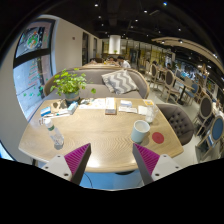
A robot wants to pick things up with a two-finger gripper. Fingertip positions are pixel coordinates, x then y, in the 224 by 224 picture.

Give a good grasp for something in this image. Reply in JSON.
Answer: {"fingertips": [[47, 131], [54, 120]]}

